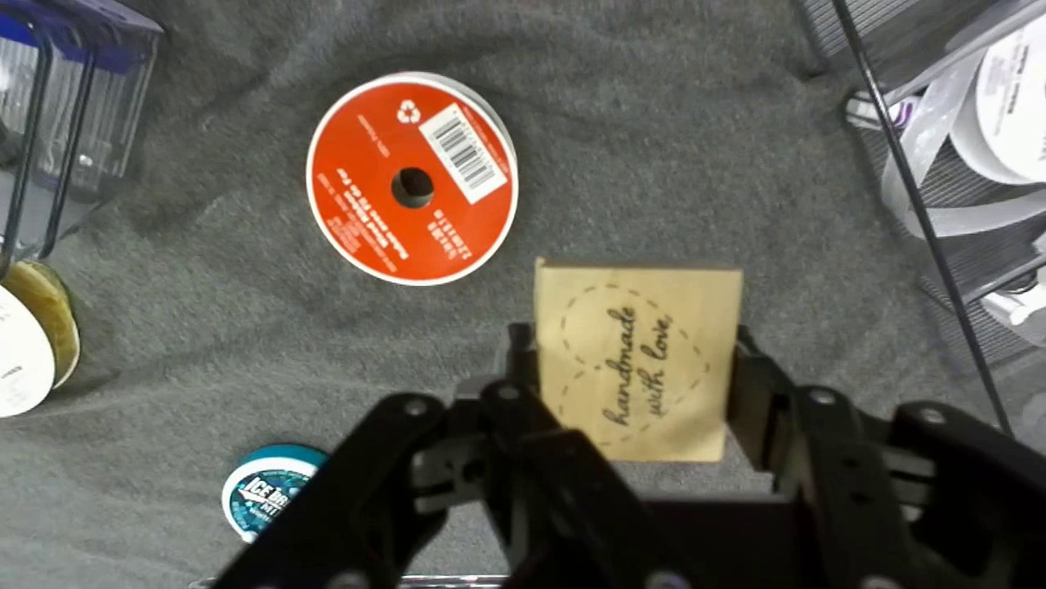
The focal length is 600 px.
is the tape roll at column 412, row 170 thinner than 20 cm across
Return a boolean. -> true
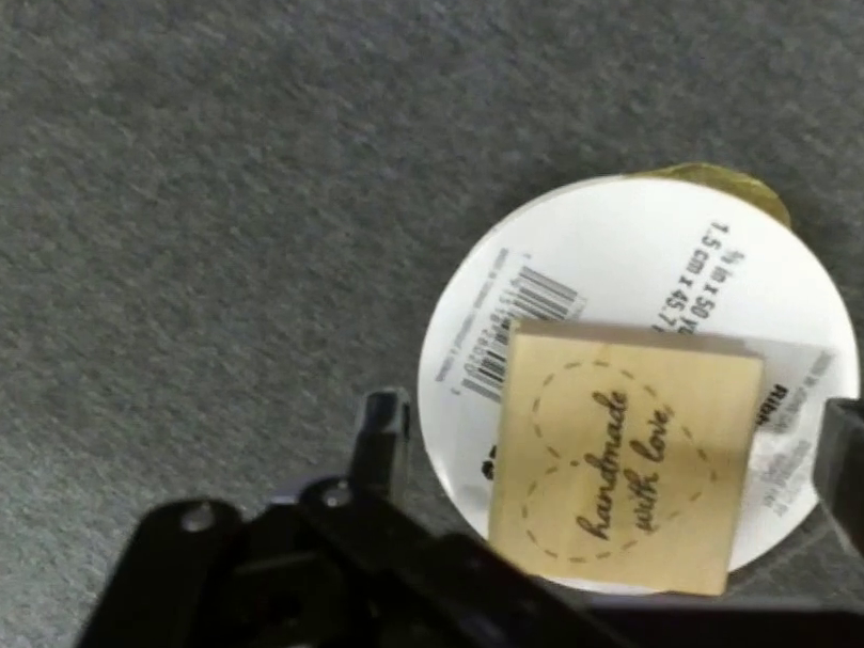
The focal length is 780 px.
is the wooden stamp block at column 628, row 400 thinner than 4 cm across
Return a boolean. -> false
